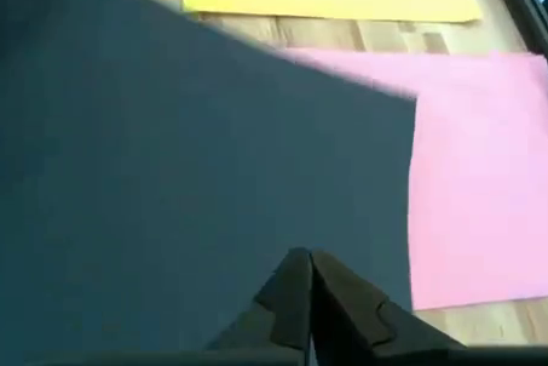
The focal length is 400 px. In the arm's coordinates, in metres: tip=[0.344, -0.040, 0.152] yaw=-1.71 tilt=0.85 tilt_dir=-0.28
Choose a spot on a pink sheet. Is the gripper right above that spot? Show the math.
Pink sheet: at (515, 236)
Where the gripper would land: (252, 344)
Offset right in the image: about 0.205 m
Offset up in the image: about 0.084 m
Image right, in the arm's axes = (cos(yaw), sin(yaw)) = (cos(-1.71), sin(-1.71)) = (-0.139, -0.990)
Image up, in the arm's axes = (-sin(yaw), cos(yaw)) = (0.990, -0.139)
Move = offset right * image right + offset up * image up = 0.205 * (-0.139, -0.990) + 0.084 * (0.990, -0.139) = (0.055, -0.215) m
New position = tip + move = (0.344, -0.040) + (0.055, -0.215) = (0.399, -0.255) m
Length of the move = sqrt(0.055^2 + (-0.215)^2) = 0.222 m
Lined up (within 0.02 m)? 0.222 >= 0.02, so no
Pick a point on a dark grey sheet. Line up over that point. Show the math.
Dark grey sheet: at (119, 175)
Where the gripper would land: (252, 344)
Offset right in the image: about -0.097 m
Offset up in the image: about 0.109 m
Image right, in the arm's axes = (cos(yaw), sin(yaw)) = (cos(-1.71), sin(-1.71)) = (-0.139, -0.990)
Image up, in the arm's axes = (-sin(yaw), cos(yaw)) = (0.990, -0.139)
Move = offset right * image right + offset up * image up = -0.097 * (-0.139, -0.990) + 0.109 * (0.990, -0.139) = (0.121, 0.081) m
New position = tip + move = (0.344, -0.040) + (0.121, 0.081) = (0.465, 0.041) m
Length of the move = sqrt(0.121^2 + 0.081^2) = 0.146 m
Lined up before the move (within 0.02 m)? 0.146 >= 0.02, so no
